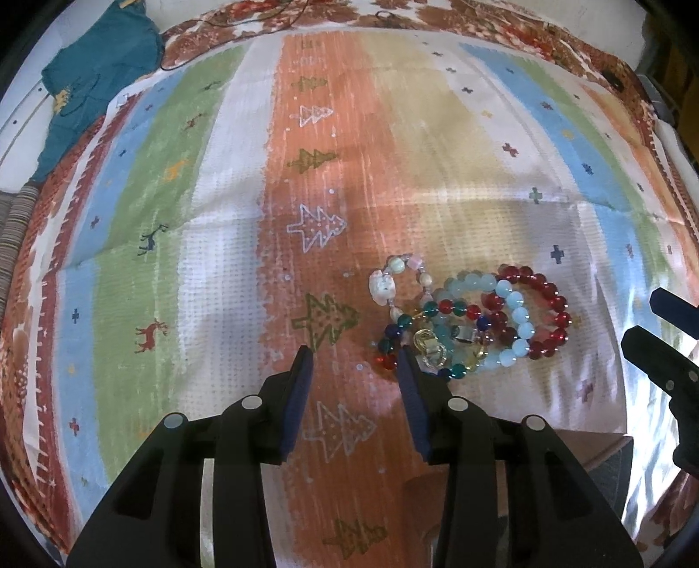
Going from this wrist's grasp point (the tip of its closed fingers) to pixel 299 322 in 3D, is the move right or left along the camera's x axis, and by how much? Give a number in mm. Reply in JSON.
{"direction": "left", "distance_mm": 34}

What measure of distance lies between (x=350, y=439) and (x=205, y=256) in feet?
0.520

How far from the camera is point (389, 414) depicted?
0.147 m

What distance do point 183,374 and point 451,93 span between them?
14.85 inches

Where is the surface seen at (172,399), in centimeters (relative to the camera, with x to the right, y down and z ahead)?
(-12.5, 7.7, 14.3)

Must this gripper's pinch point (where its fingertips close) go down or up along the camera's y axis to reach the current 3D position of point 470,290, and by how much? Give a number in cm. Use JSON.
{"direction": "up", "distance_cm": 3.3}

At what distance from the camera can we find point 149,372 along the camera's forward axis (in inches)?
5.84

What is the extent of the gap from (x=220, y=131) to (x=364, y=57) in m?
0.218

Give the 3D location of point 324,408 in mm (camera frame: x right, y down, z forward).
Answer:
(-17, 70, 146)

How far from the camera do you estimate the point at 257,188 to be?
193 millimetres

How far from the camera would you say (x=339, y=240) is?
182 millimetres

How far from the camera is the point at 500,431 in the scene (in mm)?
67

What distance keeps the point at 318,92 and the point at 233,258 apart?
206 mm

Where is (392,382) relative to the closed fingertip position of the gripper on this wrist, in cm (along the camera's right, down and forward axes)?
(2.3, 2.2, 2.3)

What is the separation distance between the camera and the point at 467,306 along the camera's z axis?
15.9 centimetres

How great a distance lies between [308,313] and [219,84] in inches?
13.45

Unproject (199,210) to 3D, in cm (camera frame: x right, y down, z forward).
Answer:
(-12.6, -6.4, 18.7)

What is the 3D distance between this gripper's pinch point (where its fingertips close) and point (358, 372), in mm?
29

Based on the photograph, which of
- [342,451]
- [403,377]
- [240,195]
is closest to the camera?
[403,377]

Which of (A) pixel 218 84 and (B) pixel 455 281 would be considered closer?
(B) pixel 455 281

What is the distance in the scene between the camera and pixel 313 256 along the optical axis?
17.8 cm

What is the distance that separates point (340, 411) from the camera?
0.478 ft

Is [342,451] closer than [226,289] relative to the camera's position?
Yes

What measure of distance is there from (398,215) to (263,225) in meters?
0.099

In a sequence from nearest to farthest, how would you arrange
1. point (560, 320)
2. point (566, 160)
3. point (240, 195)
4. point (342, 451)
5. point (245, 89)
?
point (342, 451), point (560, 320), point (240, 195), point (566, 160), point (245, 89)

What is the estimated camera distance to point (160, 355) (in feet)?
0.501

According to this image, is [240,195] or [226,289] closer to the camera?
[226,289]
